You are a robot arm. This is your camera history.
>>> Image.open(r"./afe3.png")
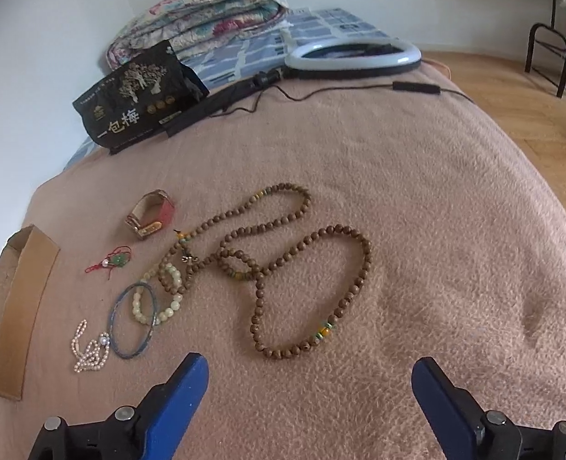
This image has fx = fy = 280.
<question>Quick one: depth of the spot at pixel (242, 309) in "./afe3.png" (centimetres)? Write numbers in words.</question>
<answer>twenty centimetres</answer>
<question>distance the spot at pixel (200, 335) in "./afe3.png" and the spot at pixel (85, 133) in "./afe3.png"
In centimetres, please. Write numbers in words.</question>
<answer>ninety-nine centimetres</answer>
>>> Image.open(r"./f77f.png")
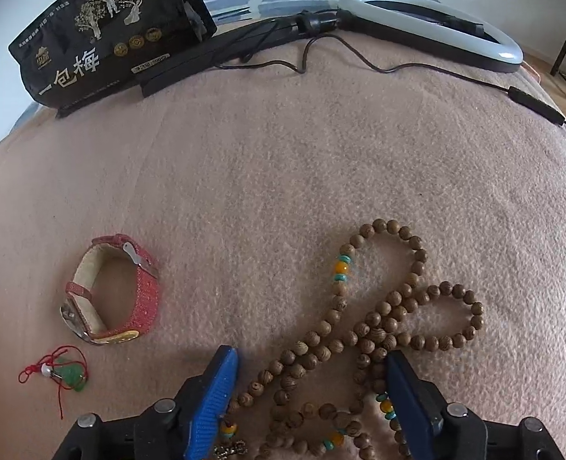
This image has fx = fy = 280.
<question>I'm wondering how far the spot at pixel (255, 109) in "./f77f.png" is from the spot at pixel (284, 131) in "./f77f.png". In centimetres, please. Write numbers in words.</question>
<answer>four centimetres</answer>
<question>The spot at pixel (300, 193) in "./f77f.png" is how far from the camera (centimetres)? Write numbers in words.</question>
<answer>fifteen centimetres</answer>
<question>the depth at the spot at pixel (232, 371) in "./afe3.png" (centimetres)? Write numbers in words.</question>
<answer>seventeen centimetres</answer>
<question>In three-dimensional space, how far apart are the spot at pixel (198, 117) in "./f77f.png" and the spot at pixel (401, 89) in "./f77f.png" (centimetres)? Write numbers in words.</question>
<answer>sixteen centimetres</answer>
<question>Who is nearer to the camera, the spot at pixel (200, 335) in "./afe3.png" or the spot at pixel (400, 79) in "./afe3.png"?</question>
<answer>the spot at pixel (200, 335) in "./afe3.png"</answer>
